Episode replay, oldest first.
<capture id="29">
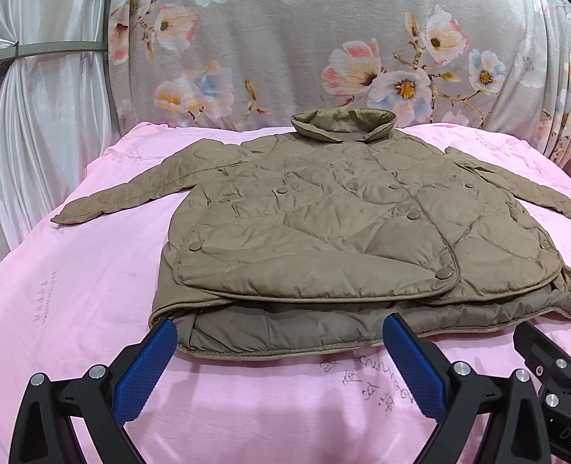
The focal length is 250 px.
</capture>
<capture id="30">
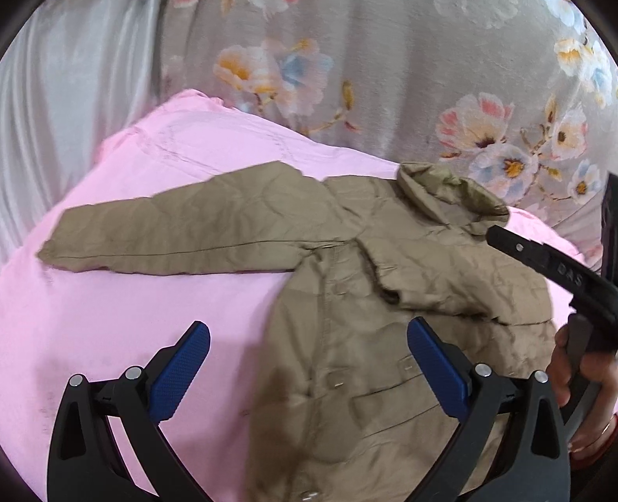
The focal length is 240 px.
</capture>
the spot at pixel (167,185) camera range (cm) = 31
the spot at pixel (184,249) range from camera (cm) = 25
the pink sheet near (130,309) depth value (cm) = 19
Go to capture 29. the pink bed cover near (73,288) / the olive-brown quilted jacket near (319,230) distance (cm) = 29
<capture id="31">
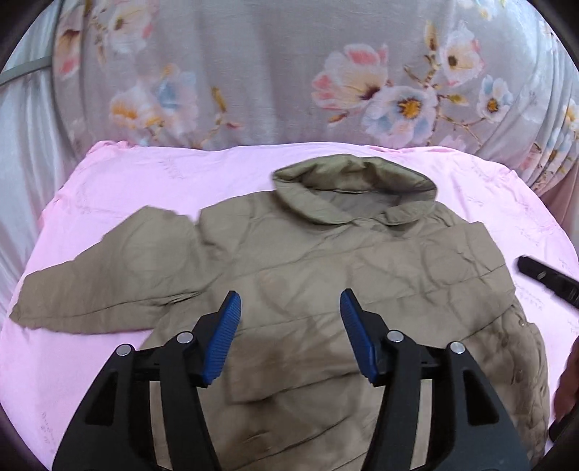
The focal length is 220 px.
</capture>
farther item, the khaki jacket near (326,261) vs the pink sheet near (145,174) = pink sheet
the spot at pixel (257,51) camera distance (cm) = 33
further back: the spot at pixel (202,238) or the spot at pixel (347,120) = spot at pixel (347,120)
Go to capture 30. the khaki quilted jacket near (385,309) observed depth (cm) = 22
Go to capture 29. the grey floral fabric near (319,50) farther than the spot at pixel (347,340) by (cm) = 42
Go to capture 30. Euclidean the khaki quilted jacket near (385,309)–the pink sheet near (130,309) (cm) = 25
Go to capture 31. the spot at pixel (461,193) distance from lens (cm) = 41
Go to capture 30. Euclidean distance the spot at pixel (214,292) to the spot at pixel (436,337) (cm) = 20
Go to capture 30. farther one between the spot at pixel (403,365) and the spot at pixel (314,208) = spot at pixel (314,208)
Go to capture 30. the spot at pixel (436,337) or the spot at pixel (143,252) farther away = spot at pixel (143,252)
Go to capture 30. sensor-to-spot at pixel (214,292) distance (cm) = 23
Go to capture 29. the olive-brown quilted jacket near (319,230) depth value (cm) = 24
